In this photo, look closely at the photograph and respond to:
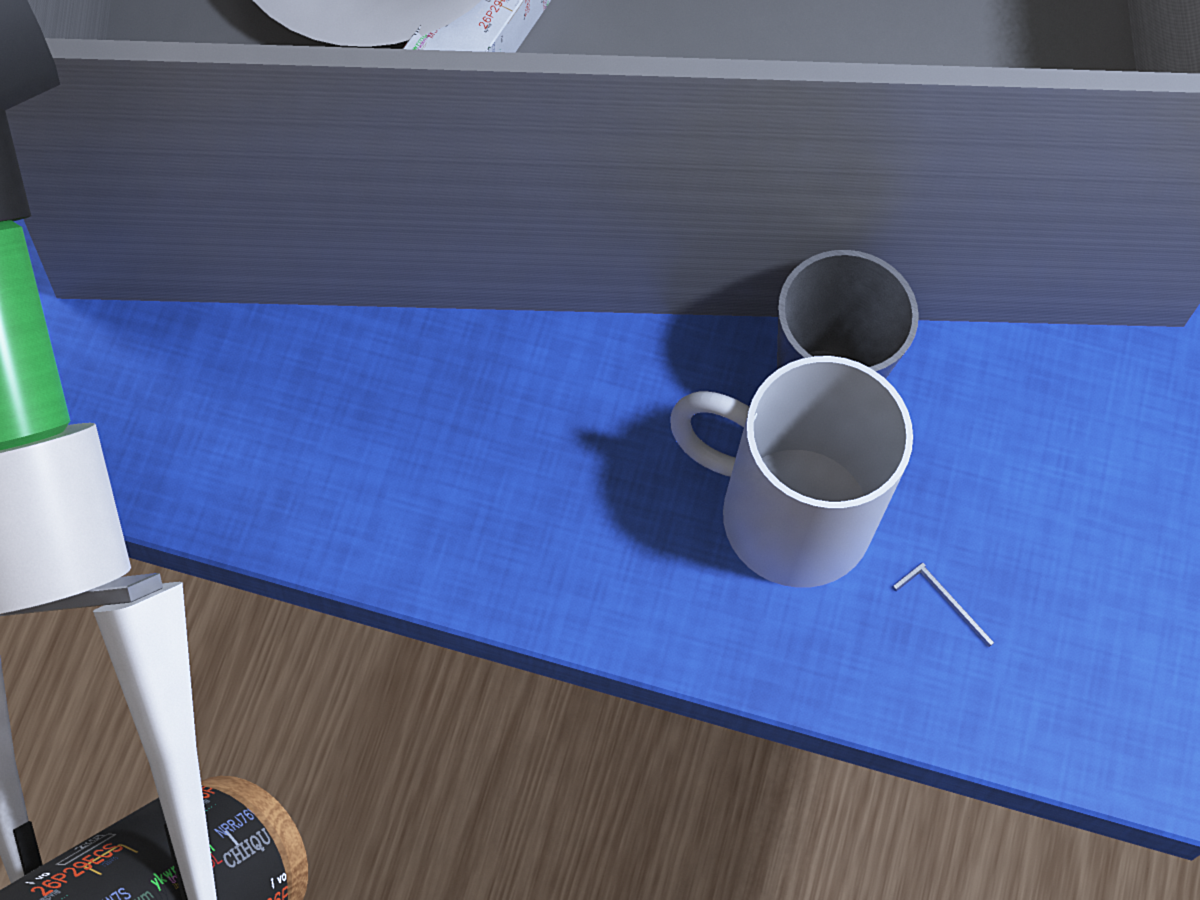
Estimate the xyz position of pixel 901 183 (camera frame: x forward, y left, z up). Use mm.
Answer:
(953, -142, 126)

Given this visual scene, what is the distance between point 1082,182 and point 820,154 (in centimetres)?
12.8

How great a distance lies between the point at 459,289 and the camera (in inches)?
41.34

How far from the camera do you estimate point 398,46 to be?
1.131 metres

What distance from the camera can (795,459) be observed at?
3.410ft

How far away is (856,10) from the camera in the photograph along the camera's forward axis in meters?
1.156

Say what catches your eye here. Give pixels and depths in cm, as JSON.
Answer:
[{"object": "hex key", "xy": [946, 596], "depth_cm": 101.4}, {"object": "cup", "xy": [846, 311], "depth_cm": 103.2}]

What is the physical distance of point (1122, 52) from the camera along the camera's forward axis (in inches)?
45.40

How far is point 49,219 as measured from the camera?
3.234 ft

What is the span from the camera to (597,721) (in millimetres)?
1698

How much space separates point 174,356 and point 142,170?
134mm

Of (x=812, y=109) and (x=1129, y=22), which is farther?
(x=1129, y=22)

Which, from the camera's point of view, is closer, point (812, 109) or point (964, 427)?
point (812, 109)

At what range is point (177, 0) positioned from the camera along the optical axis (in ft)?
3.729

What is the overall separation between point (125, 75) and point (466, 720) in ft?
2.991

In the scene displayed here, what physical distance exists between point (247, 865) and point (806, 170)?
41.0 cm

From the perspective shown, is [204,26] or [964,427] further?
[204,26]

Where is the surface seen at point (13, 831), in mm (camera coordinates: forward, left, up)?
(754, 219, -142)
